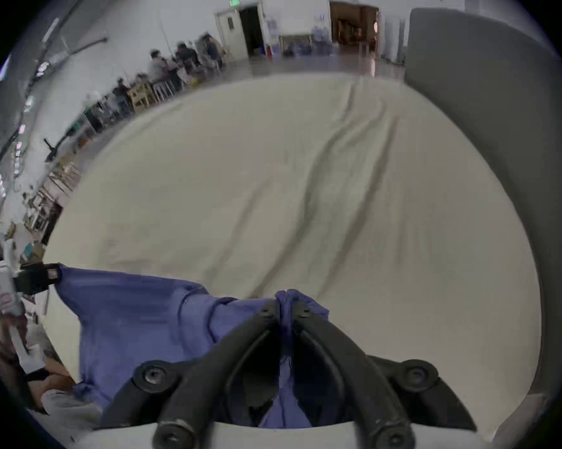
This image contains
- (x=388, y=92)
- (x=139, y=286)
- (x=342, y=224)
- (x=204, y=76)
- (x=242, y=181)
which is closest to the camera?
(x=139, y=286)

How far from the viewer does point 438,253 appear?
208mm

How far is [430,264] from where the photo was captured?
7.98 inches

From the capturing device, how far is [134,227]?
32.6 cm

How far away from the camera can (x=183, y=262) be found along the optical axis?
0.263 m

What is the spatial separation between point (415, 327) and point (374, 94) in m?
0.749

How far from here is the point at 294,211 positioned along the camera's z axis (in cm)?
28.2

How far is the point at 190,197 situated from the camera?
1.108 ft

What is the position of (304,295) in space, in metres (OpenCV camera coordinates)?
(0.029, 0.089, 0.213)

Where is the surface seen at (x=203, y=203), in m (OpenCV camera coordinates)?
(-0.147, -0.039, 0.322)

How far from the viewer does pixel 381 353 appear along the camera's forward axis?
0.528 feet

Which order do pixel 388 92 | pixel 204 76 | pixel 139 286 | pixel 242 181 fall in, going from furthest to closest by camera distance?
pixel 204 76 > pixel 388 92 > pixel 242 181 > pixel 139 286

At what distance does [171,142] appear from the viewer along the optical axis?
50.3 cm

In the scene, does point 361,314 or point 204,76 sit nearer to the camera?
point 361,314

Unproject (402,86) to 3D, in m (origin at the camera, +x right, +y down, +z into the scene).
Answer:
(0.617, -0.707, 0.603)

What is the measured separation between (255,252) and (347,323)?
0.513 feet

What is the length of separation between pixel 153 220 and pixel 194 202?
10.8 cm

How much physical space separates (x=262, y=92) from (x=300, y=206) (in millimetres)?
615

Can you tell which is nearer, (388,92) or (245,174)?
(245,174)

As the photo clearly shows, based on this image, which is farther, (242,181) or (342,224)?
(242,181)

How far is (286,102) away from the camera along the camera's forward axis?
1.701ft

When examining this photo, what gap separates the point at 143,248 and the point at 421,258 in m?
0.482

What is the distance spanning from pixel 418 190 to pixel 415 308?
0.212 meters
